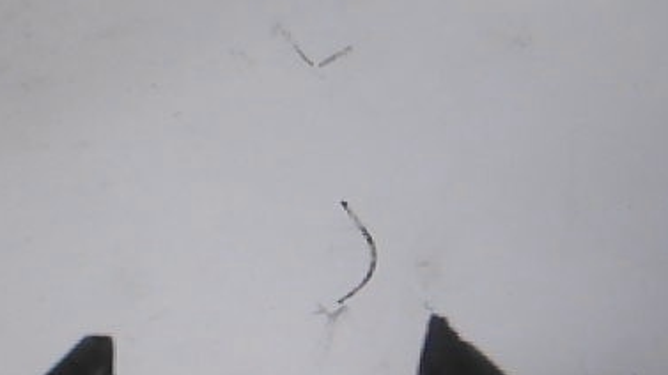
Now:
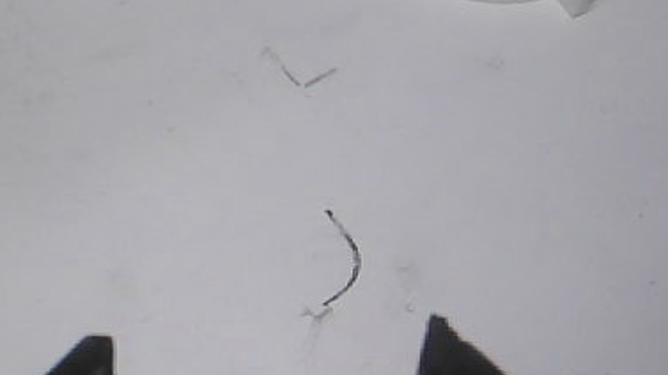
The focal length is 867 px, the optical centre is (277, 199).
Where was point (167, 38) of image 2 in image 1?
[171, 13]
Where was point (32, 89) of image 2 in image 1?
[30, 71]
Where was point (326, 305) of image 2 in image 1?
[341, 302]
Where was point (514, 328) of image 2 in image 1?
[538, 327]
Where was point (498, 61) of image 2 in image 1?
[524, 36]
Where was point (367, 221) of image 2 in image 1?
[384, 213]
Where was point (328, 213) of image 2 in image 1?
[343, 204]
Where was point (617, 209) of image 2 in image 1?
[649, 199]
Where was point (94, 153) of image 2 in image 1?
[96, 140]
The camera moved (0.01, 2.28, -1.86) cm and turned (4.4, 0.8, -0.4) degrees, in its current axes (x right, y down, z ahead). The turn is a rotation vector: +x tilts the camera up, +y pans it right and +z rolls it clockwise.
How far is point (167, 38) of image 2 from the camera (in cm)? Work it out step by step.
Match in image 1: (171, 13)
Lens distortion: small
With the camera's turn undone = (171, 13) rotated by (-4.4, -0.8, 0.4) degrees = (161, 81)
Parallax in y = 81 − 38 = 43 px
Pixels from centre = 81 − 199 = -118 px
Depth = (focal length × move down − pixels from centre × move ahead) ÷ parallax = (867 × 2.28 − (-118) × (-1.86)) ÷ 43 = (1976.76 − 219.48) ÷ 43 = 1757.28 ÷ 43 = 40.9 cm
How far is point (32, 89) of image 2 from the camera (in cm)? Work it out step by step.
Match in image 1: (30, 71)
Lens distortion: small
With the camera's turn undone = (30, 71) rotated by (-4.4, -0.8, 0.4) degrees = (20, 136)
Parallax in y = 136 − 89 = 47 px
Pixels from centre = 136 − 199 = -63 px
Depth = (focal length × move down − pixels from centre × move ahead) ÷ parallax = (867 × 2.28 − (-63) × (-1.86)) ÷ 47 = (1976.76 − 117.18) ÷ 47 = 1859.58 ÷ 47 = 39.6 cm
